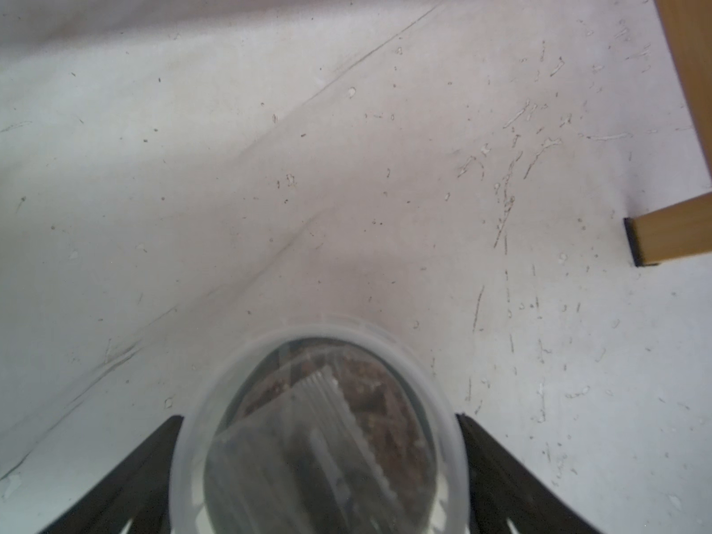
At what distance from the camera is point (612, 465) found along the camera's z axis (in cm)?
13.5

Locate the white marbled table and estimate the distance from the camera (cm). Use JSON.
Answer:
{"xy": [226, 184], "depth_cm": 14.4}

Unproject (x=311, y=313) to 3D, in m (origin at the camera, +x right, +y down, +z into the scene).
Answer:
(-0.021, 0.020, 0.137)

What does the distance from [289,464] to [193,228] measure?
0.112 meters

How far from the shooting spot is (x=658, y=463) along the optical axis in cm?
13.6

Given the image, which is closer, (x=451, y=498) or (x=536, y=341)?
(x=451, y=498)

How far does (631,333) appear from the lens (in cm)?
14.4

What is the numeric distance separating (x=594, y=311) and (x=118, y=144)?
24.2 centimetres

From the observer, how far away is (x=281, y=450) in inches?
2.85

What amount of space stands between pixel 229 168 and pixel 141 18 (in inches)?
4.10

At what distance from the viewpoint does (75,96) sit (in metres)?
0.147

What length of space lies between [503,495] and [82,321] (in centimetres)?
17.6

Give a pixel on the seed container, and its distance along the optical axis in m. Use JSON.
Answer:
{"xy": [318, 439], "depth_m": 0.073}

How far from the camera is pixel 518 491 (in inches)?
2.84

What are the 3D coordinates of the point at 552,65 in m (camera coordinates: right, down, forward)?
(0.098, -0.096, 0.163)

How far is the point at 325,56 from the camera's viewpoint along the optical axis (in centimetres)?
15.7

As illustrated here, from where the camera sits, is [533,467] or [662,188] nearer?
[533,467]

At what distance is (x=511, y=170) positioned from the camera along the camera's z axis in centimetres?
15.3

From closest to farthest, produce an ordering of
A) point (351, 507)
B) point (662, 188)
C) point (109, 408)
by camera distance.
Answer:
point (351, 507) < point (109, 408) < point (662, 188)
